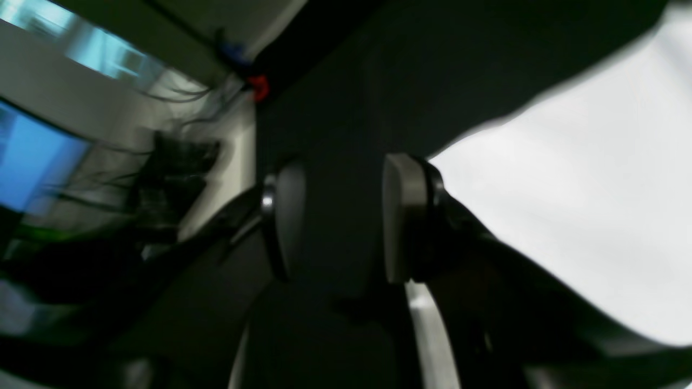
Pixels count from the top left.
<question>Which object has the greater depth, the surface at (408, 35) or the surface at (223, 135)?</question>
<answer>The surface at (223, 135).</answer>
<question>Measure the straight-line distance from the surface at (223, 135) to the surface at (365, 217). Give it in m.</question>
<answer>0.415m.</answer>
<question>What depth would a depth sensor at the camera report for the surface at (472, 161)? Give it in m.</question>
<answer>0.229m.</answer>
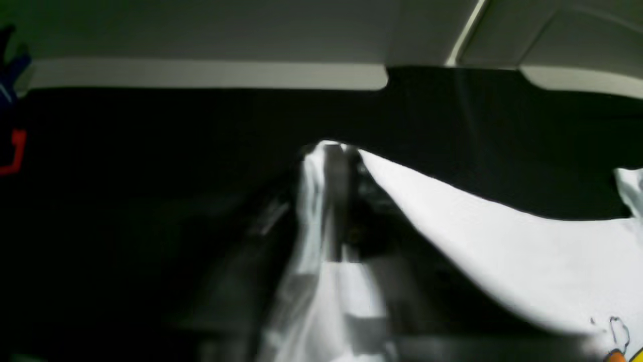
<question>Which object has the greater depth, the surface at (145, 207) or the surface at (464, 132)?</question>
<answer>The surface at (464, 132).</answer>
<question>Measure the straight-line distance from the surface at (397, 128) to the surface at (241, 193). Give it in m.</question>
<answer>0.197m.</answer>
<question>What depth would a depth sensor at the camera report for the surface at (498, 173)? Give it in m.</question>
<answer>0.301m.</answer>
